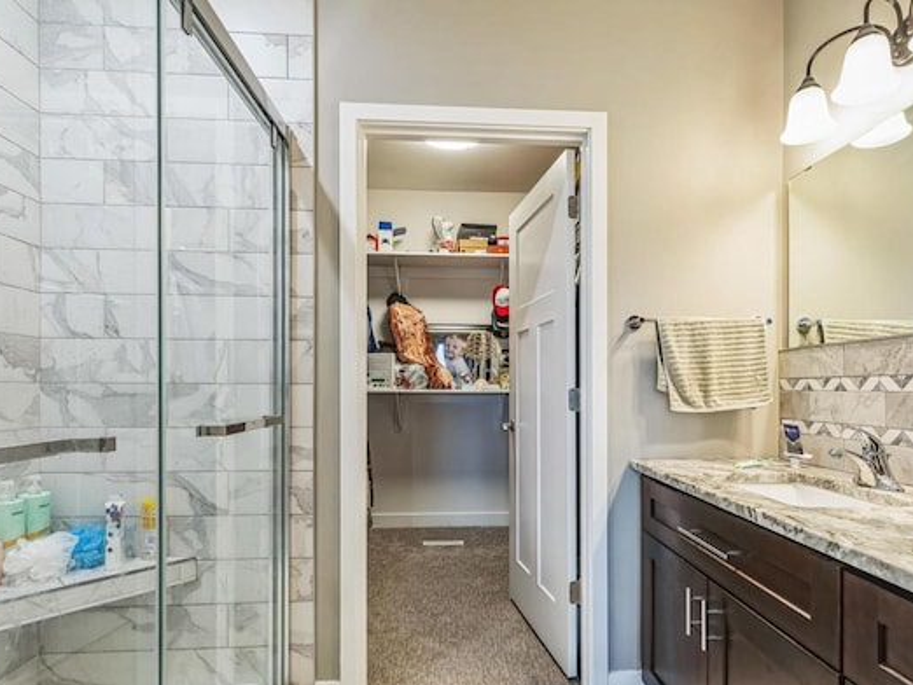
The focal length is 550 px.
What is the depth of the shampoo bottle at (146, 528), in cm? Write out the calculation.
Endpoints: (148, 497), (148, 560)
Real size ≈ 17.9 cm
Size in the image = 560 - 497 = 63 px
Distance from the camera = focal length · real size / size in the image = 550 · 17.9 / 63 = 156.3 cm
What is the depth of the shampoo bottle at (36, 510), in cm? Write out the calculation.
Endpoints: (33, 474), (40, 536)
Real size ≈ 19.2 cm
Size in the image = √((40 - 33)² + (536 - 474)²) = 62 px
Distance from the camera = focal length · real size / size in the image = 550 · 19.2 / 62 = 170.3 cm
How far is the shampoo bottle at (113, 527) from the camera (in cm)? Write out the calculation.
Endpoints: (115, 495), (114, 567)
Real size ≈ 21.9 cm
Size in the image = √((115 - 114)² + (567 - 495)²) = 72 px
Distance from the camera = focal length · real size / size in the image = 550 · 21.9 / 72 = 167.3 cm
